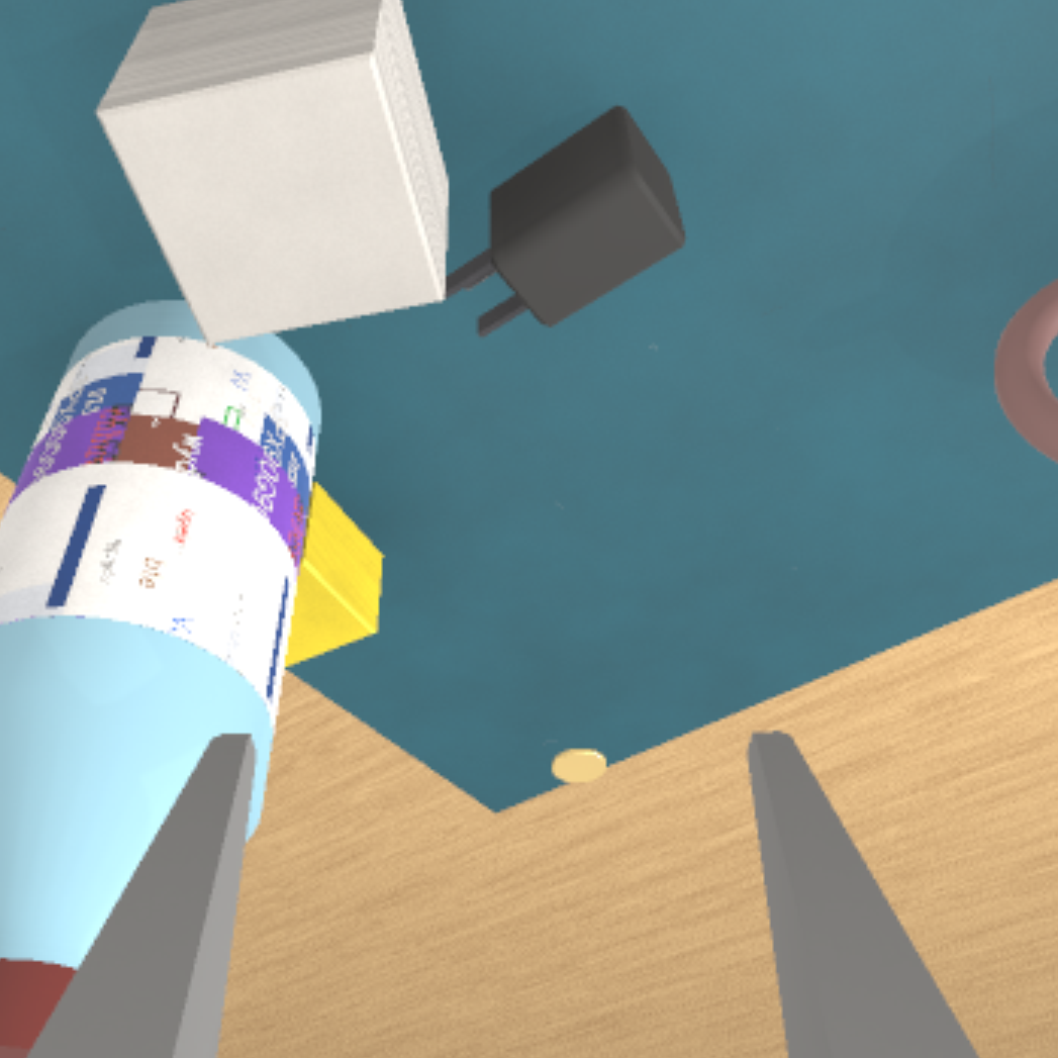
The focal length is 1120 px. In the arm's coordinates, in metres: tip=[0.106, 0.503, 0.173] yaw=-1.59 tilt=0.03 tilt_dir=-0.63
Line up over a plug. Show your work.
Plug: at (577, 222)
Where the gripper would land: (490, 174)
Error right in the picture ≈ 0.017 m
Error up in the picture ≈ 0.005 m (measured in the arm's xy plane; from this camera angle, the point appears below the landing spot)
Picture right, in the arm's axes = (cos(yaw), sin(yaw)) = (cos(-1.59), sin(-1.59)) = (-0.019, -1.000)
Picture up, in the arm's axes = (-sin(yaw), cos(yaw)) = (1.000, -0.019)
Move = error right · picture right + error up · picture up = 0.017 · (-0.019, -1.000) + 0.005 · (1.000, -0.019) = (0.005, -0.017) m
Target = tip + move = (0.106, 0.503) + (0.005, -0.017) = (0.111, 0.486) m
Distance to move = √(0.005² + (-0.017)²) = 0.018 m
Already lined up (within 0.02 m)? 0.018 < 0.02, so yes
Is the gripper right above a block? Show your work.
Block: at (286, 153)
Where the gripper would land: (490, 174)
Error right in the picture ≈ -0.035 m
Error up in the picture ≈ 0.029 m
Picture right, in the arm's axes = (cos(yaw), sin(yaw)) = (cos(-1.59), sin(-1.59)) = (-0.019, -1.000)
Picture up, in the arm's axes = (-sin(yaw), cos(yaw)) = (1.000, -0.019)
Move = error right · picture right + error up · picture up = -0.035 · (-0.019, -1.000) + 0.029 · (1.000, -0.019) = (0.030, 0.034) m
Target = tip + move = (0.106, 0.503) + (0.030, 0.034) = (0.136, 0.537) m
Distance to move = √(0.030² + 0.034²) = 0.045 m
Lined up (within 0.02 m)? 0.045 ≥ 0.02, so no
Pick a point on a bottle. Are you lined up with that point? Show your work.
Bottle: at (101, 665)
Where the gripper would land: (490, 174)
Error right in the picture ≈ -0.068 m
Error up in the picture ≈ -0.033 m
Picture right, in the arm's axes = (cos(yaw), sin(yaw)) = (cos(-1.59), sin(-1.59)) = (-0.019, -1.000)
Picture up, in the arm's axes = (-sin(yaw), cos(yaw)) = (1.000, -0.019)
Move = error right · picture right + error up · picture up = -0.068 · (-0.019, -1.000) + (-0.033) · (1.000, -0.019) = (-0.032, 0.069) m
Target = tip + move = (0.106, 0.503) + (-0.032, 0.069) = (0.074, 0.572) m
Distance to move = √((-0.032)² + 0.069²) = 0.076 m
Lined up (within 0.02 m)? 0.076 ≥ 0.02, so no
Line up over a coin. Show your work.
Coin: at (580, 765)
Where the gripper would land: (490, 174)
Error right in the picture ≈ 0.030 m
Error up in the picture ≈ -0.231 m
Picture right, in the arm's axes = (cos(yaw), sin(yaw)) = (cos(-1.59), sin(-1.59)) = (-0.019, -1.000)
Picture up, in the arm's axes = (-sin(yaw), cos(yaw)) = (1.000, -0.019)
Move = error right · picture right + error up · picture up = 0.030 · (-0.019, -1.000) + (-0.231) · (1.000, -0.019) = (-0.232, -0.026) m
Target = tip + move = (0.106, 0.503) + (-0.232, -0.026) = (-0.126, 0.477) m
Distance to move = √((-0.232)² + (-0.026)²) = 0.233 m
Already lined up (within 0.02 m)? 0.233 ≥ 0.02, so no
